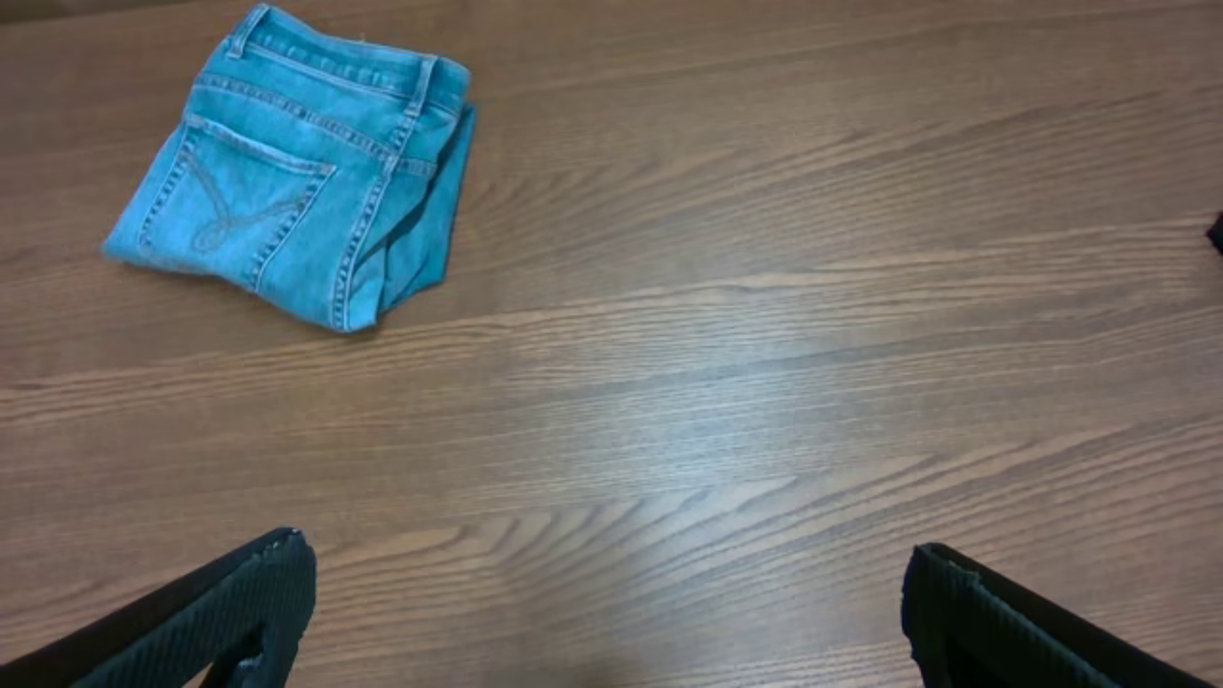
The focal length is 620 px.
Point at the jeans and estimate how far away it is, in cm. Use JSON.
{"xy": [295, 201], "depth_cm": 47.5}
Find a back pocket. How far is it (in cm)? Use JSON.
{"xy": [239, 190], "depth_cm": 48.7}
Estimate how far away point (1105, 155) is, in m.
0.533
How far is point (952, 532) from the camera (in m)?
0.451
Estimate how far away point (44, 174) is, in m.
0.555
